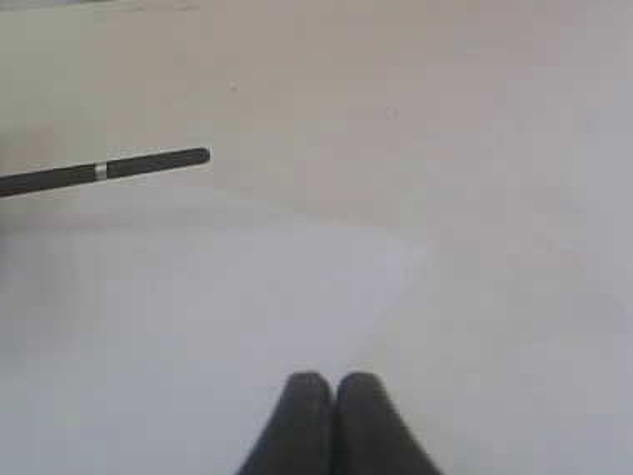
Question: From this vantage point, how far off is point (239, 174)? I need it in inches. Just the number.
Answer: 18.6

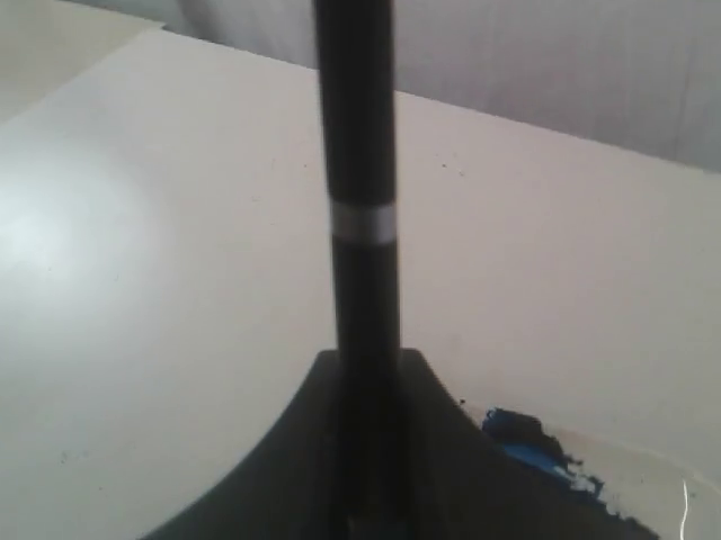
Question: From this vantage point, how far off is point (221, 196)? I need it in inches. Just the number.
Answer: 22.1

